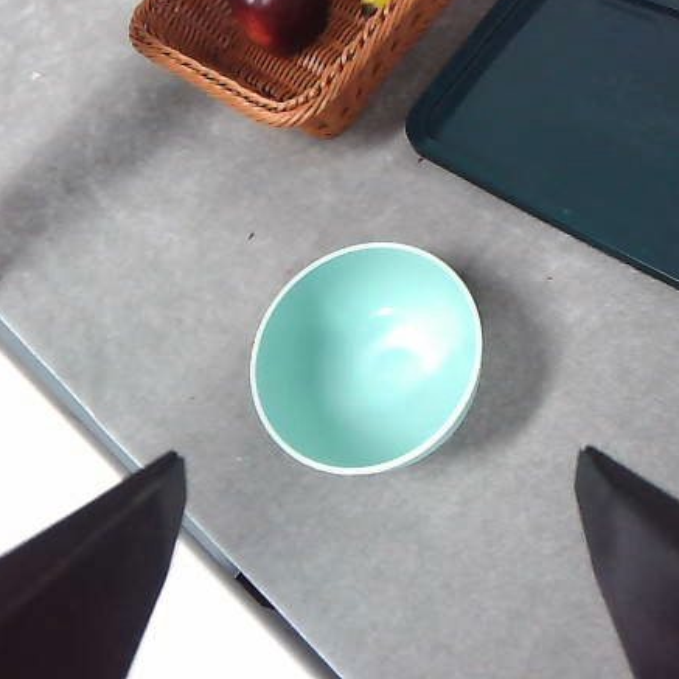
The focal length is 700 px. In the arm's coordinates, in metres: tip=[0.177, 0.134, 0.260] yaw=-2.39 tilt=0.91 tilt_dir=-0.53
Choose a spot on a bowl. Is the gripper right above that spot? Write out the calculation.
Bowl: at (369, 358)
Spot straight below the gripper: (556, 603)
Error right in the picture: about -0.089 m
Error up in the picture: about 0.129 m
Picture right, in the arm's axes = (cos(yaw), sin(yaw)) = (cos(-2.39), sin(-2.39)) = (-0.731, -0.683)
Picture up, in the arm's axes = (-sin(yaw), cos(yaw)) = (0.683, -0.731)
Move = error right * picture right + error up * picture up = -0.089 * (-0.731, -0.683) + 0.129 * (0.683, -0.731) = (0.153, -0.034) m
New position = tip + move = (0.177, 0.134) + (0.153, -0.034) = (0.330, 0.100) m
Distance to move = sqrt(0.153^2 + (-0.034)^2) = 0.157 m
Lined up (within 0.02 m)? 0.157 >= 0.02, so no
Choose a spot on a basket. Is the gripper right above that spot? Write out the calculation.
Basket: at (305, 66)
Spot straight below the gripper: (556, 603)
Error right in the picture: about -0.133 m
Error up in the picture: about 0.354 m
Picture right, in the arm's axes = (cos(yaw), sin(yaw)) = (cos(-2.39), sin(-2.39)) = (-0.731, -0.683)
Picture up, in the arm's axes = (-sin(yaw), cos(yaw)) = (0.683, -0.731)
Move = error right * picture right + error up * picture up = -0.133 * (-0.731, -0.683) + 0.354 * (0.683, -0.731) = (0.339, -0.168) m
New position = tip + move = (0.177, 0.134) + (0.339, -0.168) = (0.516, -0.034) m
Distance to move = sqrt(0.339^2 + (-0.168)^2) = 0.378 m
Lined up (within 0.02 m)? 0.378 >= 0.02, so no
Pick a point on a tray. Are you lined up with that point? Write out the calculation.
Tray: at (647, 135)
Spot straight below the gripper: (556, 603)
Error right in the picture: about 0.079 m
Error up in the picture: about 0.241 m
Picture right, in the arm's axes = (cos(yaw), sin(yaw)) = (cos(-2.39), sin(-2.39)) = (-0.731, -0.683)
Picture up, in the arm's axes = (-sin(yaw), cos(yaw)) = (0.683, -0.731)
Move = error right * picture right + error up * picture up = 0.079 * (-0.731, -0.683) + 0.241 * (0.683, -0.731) = (0.107, -0.230) m
New position = tip + move = (0.177, 0.134) + (0.107, -0.230) = (0.284, -0.096) m
Distance to move = sqrt(0.107^2 + (-0.230)^2) = 0.254 m
Lined up (within 0.02 m)? 0.254 >= 0.02, so no
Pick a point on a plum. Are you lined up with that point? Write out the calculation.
Plum: at (280, 0)
Spot straight below the gripper: (556, 603)
Error right in the picture: about -0.128 m
Error up in the picture: about 0.362 m
Picture right, in the arm's axes = (cos(yaw), sin(yaw)) = (cos(-2.39), sin(-2.39)) = (-0.731, -0.683)
Picture up, in the arm's axes = (-sin(yaw), cos(yaw)) = (0.683, -0.731)
Move = error right * picture right + error up * picture up = -0.128 * (-0.731, -0.683) + 0.362 * (0.683, -0.731) = (0.341, -0.177) m
New position = tip + move = (0.177, 0.134) + (0.341, -0.177) = (0.518, -0.043) m
Distance to move = sqrt(0.341^2 + (-0.177)^2) = 0.384 m
Lined up (within 0.02 m)? 0.384 >= 0.02, so no
